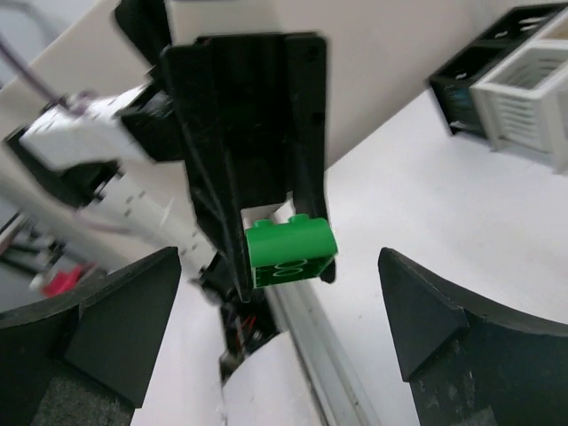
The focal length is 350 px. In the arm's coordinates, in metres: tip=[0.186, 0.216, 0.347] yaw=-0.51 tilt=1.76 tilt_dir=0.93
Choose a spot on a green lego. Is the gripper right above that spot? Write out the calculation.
Green lego: pixel (295, 250)
Where the gripper would land: (278, 255)
Error right in the image ≈ 0.008 m
Error up in the image ≈ -0.001 m
Image right, in the arm's axes = (cos(yaw), sin(yaw)) = (cos(-0.51), sin(-0.51)) = (0.873, -0.488)
Image up, in the arm's axes = (-sin(yaw), cos(yaw)) = (0.488, 0.873)
Move = error right × image right + error up × image up = 0.008 × (0.873, -0.488) + (-0.001) × (0.488, 0.873) = (0.006, -0.005) m
Goal = tip + move = (0.186, 0.216) + (0.006, -0.005) = (0.192, 0.211) m
Length of the move = √(0.006² + (-0.005)²) = 0.008 m
Lined up (within 0.02 m)? 0.008 < 0.02, so yes
